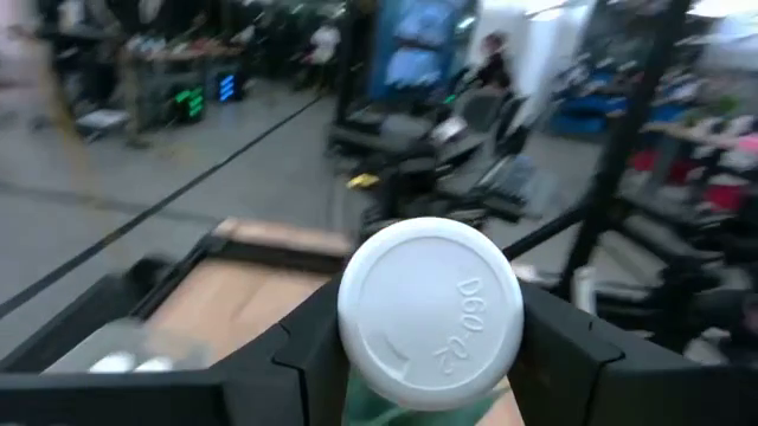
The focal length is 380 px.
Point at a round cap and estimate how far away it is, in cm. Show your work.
Pixel: (429, 312)
Edge pixels: (339, 314), (522, 314)
Size in pixels = 522 − 339 = 183 px
Real size ≈ 3.9 cm
Depth = focal length × real size ÷ size in pixels = 380 × 3.9 ÷ 183 = 8.1 cm
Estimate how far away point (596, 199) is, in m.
0.683
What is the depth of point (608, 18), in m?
4.522
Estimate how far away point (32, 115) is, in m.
3.758
